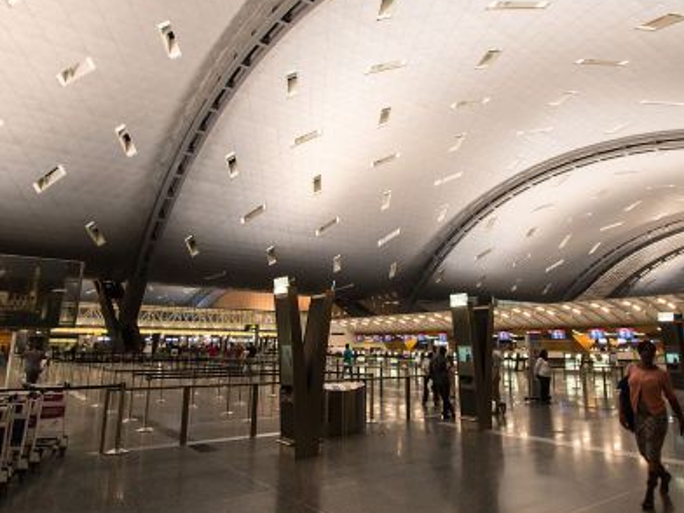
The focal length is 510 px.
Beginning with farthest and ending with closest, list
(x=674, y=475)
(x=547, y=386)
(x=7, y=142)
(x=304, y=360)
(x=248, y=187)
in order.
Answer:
(x=248, y=187)
(x=7, y=142)
(x=547, y=386)
(x=304, y=360)
(x=674, y=475)

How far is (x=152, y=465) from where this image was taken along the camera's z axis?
261 inches

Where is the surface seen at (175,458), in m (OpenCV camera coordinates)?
(-2.26, 2.73, 7.05)

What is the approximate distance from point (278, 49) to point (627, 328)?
105ft

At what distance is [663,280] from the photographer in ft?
191

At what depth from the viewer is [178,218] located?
29.1m

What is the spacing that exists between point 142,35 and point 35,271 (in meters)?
18.0

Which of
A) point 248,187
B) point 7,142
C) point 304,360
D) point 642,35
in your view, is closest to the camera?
point 304,360

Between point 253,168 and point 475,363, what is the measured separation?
18.8 meters

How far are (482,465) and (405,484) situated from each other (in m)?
1.42

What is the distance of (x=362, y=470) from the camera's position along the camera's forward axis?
643 cm

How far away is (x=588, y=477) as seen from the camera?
600 cm

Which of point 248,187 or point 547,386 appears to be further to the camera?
point 248,187

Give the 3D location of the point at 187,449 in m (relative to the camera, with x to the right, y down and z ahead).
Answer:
(-2.26, 2.81, 7.59)

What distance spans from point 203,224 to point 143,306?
1957cm

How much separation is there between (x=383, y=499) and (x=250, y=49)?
666 inches

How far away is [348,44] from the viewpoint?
18.7 metres

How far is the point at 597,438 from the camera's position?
327 inches

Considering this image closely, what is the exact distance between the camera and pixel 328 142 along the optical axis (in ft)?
80.6

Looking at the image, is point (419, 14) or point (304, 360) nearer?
point (304, 360)

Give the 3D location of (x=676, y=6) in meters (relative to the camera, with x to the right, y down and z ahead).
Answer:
(9.69, -7.27, 14.18)

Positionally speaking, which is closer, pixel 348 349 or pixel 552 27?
pixel 552 27

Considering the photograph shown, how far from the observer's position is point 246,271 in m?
37.9
